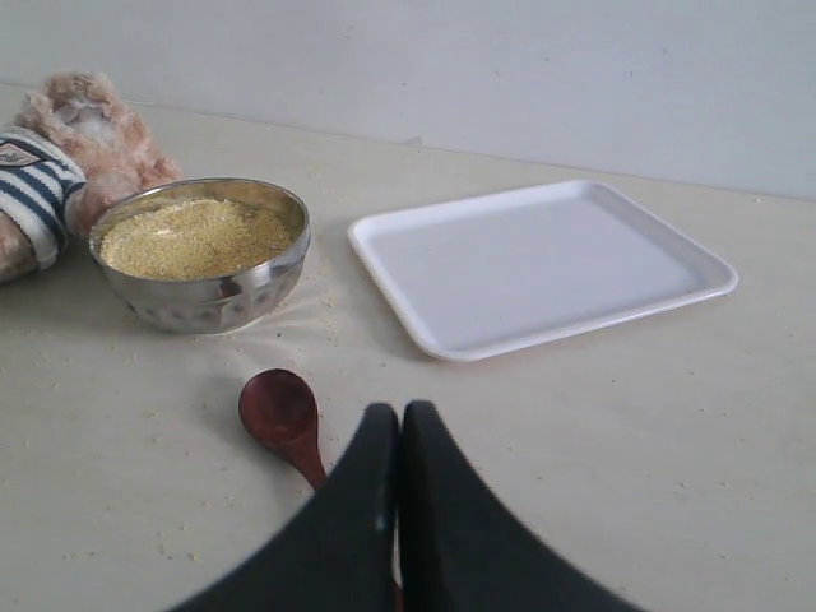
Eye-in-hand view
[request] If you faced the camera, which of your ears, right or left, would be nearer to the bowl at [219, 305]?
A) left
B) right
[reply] B)
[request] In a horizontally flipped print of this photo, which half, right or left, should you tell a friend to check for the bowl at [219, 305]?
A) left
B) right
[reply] B)
